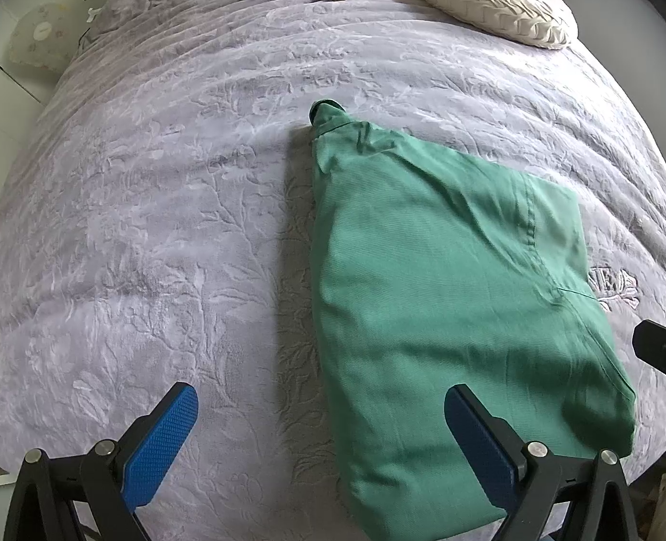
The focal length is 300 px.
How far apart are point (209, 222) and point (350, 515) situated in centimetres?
28.8

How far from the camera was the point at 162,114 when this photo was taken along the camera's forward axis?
1.106ft

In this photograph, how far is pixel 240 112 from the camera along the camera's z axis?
1.031 feet

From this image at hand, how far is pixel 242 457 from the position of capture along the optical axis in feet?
0.628

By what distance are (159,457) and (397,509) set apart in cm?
13.7

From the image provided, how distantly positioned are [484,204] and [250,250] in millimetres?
198

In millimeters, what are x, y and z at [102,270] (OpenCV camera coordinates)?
(-265, -7, 267)

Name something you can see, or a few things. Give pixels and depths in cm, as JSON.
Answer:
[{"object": "green garment", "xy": [451, 309], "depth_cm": 17.6}, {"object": "purple bedspread", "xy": [149, 212], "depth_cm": 28.3}]

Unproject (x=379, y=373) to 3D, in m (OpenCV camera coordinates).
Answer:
(0.027, 0.059, 0.162)

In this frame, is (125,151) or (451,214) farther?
(125,151)

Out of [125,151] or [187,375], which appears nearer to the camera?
[187,375]

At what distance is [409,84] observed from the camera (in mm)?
302

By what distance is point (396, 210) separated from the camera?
0.204 meters

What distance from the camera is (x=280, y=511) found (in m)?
0.173

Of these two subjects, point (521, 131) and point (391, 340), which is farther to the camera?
point (521, 131)

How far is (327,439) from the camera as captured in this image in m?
0.192

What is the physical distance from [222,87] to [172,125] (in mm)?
86

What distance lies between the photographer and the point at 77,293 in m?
0.263
